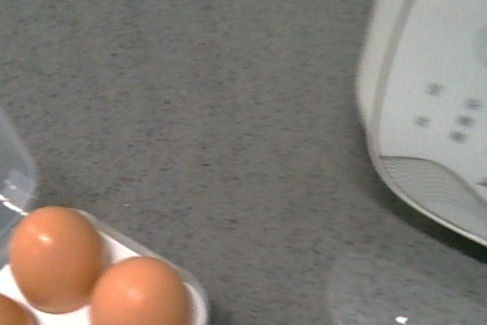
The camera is 229 mm above the counter.
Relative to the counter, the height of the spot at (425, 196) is 34 mm.
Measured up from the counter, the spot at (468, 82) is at 97 mm.
